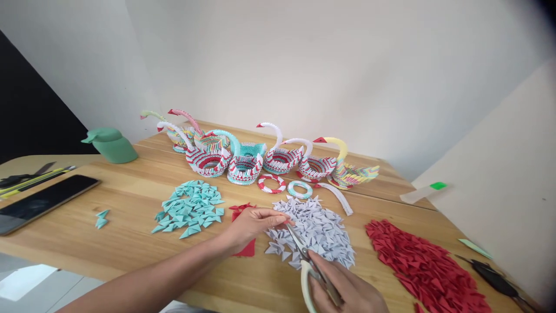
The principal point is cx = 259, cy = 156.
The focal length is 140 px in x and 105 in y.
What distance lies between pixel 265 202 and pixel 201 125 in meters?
0.560

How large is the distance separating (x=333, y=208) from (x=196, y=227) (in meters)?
0.392

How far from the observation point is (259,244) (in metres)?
0.309

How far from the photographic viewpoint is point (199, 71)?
22.13 inches

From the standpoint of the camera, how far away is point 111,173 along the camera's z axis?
1.384 ft

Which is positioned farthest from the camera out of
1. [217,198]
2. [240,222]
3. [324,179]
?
[324,179]

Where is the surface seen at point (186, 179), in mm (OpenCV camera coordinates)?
(-232, 98, 432)

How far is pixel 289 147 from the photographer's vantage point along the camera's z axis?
723 mm

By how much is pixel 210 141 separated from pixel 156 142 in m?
0.233

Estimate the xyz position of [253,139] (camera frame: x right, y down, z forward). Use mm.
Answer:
(-33, -120, 751)

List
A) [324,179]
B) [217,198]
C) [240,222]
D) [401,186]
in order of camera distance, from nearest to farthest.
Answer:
[240,222] < [217,198] < [324,179] < [401,186]

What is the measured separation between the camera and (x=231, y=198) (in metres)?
0.394

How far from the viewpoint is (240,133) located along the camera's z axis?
71.9 cm

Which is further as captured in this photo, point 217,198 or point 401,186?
point 401,186

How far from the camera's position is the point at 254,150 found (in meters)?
0.561

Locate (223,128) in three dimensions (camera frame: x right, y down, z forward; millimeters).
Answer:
(-180, -181, 678)

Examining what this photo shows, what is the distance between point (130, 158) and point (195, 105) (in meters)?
0.379

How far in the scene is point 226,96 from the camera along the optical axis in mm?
605

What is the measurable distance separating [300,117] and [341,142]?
303 mm

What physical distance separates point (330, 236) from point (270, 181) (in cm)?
24.6

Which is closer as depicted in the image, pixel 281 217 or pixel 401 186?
pixel 281 217

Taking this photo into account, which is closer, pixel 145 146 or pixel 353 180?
pixel 353 180

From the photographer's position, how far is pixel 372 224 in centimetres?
39.6
